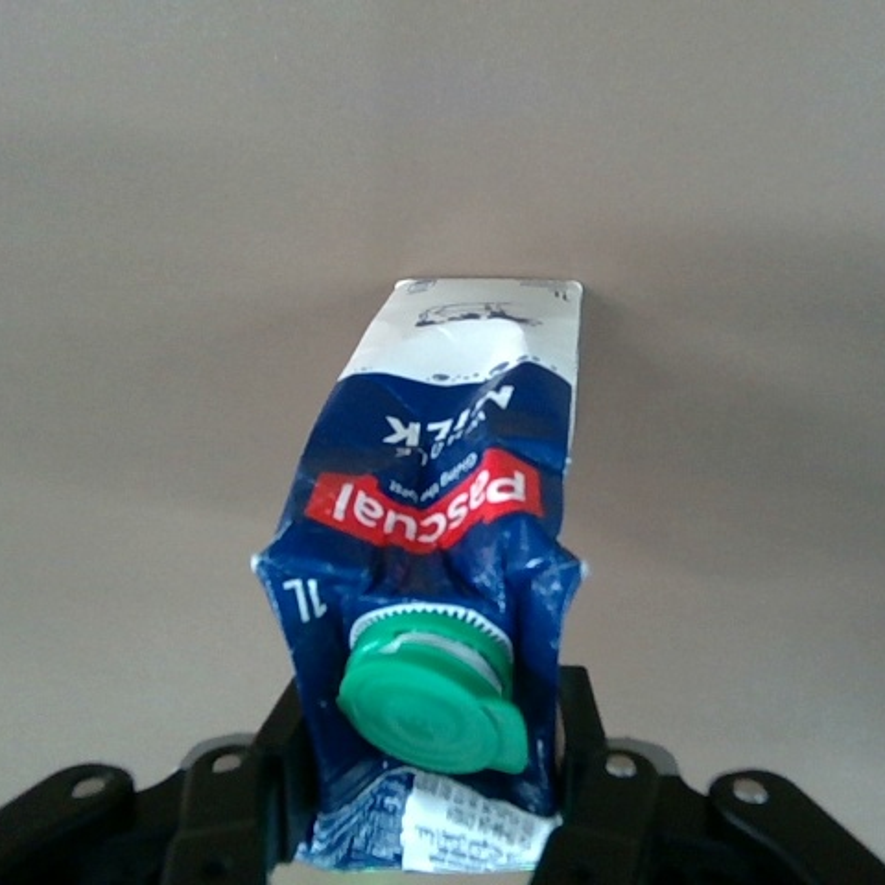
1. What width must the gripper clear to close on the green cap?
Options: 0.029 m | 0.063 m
0.029 m
